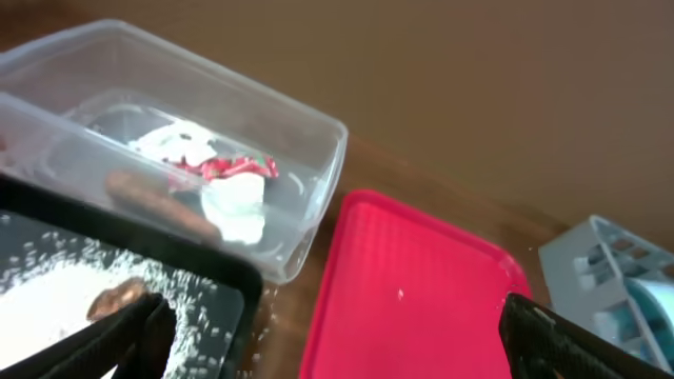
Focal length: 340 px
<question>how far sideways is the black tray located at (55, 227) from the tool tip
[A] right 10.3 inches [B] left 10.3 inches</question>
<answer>B</answer>
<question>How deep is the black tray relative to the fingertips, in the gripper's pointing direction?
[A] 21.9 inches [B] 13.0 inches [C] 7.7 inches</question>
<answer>C</answer>
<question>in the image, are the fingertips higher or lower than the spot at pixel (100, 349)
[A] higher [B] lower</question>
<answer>A</answer>
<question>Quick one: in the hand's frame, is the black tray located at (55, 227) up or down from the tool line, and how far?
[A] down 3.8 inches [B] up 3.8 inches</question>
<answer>A</answer>
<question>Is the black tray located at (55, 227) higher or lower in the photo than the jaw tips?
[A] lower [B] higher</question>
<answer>B</answer>
